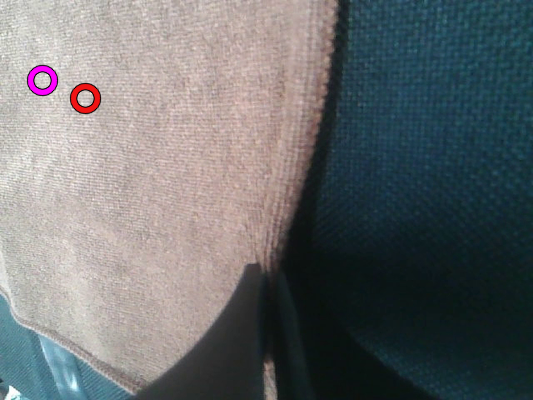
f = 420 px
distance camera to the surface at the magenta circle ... 15.3 centimetres
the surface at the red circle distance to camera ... 14.2 centimetres
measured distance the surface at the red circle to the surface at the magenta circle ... 2.4 centimetres
